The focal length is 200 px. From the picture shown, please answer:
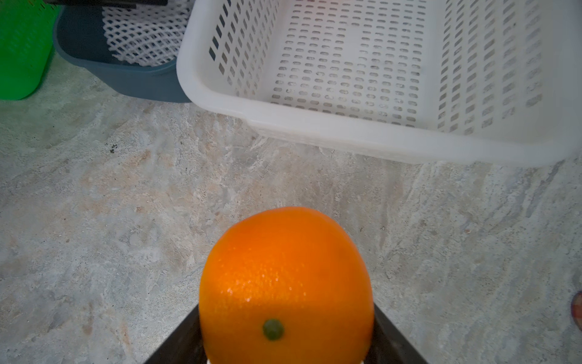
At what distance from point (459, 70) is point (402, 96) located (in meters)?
0.051

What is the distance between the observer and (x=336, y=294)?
68 millimetres

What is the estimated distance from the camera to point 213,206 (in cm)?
23.4

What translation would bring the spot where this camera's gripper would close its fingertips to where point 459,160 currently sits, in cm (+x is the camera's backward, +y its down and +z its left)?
(-2.8, -6.8, -10.7)

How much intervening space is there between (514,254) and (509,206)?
1.77 inches

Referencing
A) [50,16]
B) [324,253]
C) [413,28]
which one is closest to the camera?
[324,253]

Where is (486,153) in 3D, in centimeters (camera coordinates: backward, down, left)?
(-12.1, -2.1, -12.1)

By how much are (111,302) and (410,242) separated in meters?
0.322

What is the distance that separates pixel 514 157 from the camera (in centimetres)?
12.0

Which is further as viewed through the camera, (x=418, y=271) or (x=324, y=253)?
(x=418, y=271)

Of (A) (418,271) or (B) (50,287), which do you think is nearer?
(A) (418,271)

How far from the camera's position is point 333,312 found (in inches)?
2.63

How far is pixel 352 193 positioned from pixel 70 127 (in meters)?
0.370

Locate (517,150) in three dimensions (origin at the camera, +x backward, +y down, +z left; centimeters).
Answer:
(-12.0, -2.3, -13.8)

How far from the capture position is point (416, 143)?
126mm

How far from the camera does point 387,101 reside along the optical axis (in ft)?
0.788

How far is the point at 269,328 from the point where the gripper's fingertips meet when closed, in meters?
0.033

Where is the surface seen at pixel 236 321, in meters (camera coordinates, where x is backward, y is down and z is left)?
(-0.066, 0.039, 0.015)

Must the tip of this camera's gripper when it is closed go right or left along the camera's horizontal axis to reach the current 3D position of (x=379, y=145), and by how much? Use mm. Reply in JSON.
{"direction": "right", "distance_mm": 61}

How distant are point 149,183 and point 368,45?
31.4 cm

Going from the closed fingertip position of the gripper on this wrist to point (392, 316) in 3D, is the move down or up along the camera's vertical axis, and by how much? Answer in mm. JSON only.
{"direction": "down", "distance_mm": 62}

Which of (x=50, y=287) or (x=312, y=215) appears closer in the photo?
(x=312, y=215)

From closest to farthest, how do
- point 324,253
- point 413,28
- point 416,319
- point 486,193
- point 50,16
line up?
point 324,253 → point 416,319 → point 486,193 → point 413,28 → point 50,16

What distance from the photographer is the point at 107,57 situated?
25.5 cm

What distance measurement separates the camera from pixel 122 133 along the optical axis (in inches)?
10.35

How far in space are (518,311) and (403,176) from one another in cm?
15.3

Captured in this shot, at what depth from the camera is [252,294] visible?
6.6cm
